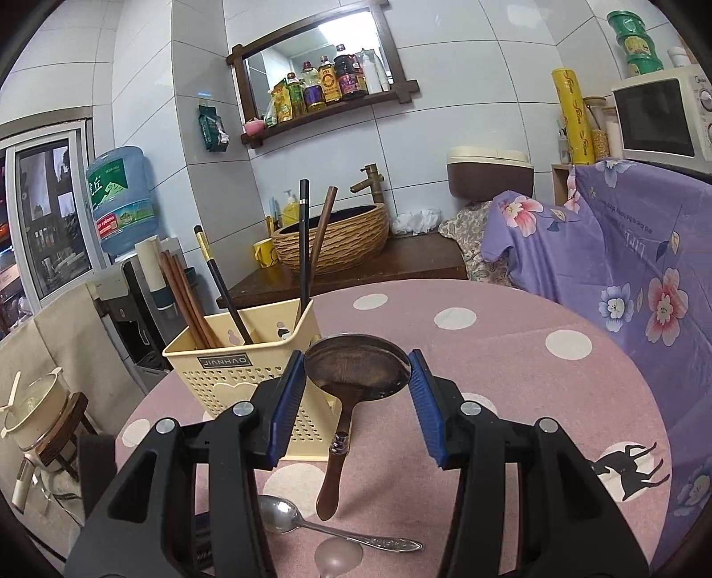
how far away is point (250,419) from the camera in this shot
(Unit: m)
0.072m

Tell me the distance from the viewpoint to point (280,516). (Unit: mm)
170mm

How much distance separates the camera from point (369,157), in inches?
39.4in

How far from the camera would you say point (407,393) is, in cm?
30.6cm

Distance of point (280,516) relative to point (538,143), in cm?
127.9cm

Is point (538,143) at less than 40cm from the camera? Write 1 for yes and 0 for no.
0

